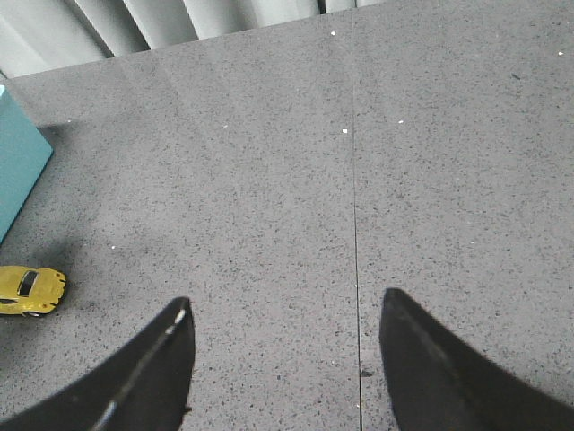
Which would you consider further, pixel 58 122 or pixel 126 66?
pixel 126 66

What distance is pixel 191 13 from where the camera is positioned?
655 millimetres

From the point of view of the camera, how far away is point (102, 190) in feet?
1.724

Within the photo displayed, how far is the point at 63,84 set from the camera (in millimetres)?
696

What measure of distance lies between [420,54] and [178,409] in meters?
0.507

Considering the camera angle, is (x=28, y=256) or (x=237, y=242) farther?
(x=28, y=256)

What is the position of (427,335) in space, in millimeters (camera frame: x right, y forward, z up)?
(28, 88, -26)

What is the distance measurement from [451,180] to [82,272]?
0.377 metres

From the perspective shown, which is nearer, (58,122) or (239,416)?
(239,416)

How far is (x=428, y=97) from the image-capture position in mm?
473

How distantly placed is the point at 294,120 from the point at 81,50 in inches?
16.44

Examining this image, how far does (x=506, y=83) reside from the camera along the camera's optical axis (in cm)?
45.5

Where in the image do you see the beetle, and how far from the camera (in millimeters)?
[31,291], 424 millimeters

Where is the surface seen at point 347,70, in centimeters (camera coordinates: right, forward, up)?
(7.6, 53.5, 16.2)

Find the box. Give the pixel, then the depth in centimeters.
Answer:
(19, 162), 53.7 centimeters

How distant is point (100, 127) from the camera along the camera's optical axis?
602 mm

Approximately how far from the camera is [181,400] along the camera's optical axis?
0.320 ft

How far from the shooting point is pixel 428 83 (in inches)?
19.13

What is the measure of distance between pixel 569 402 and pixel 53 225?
0.513m
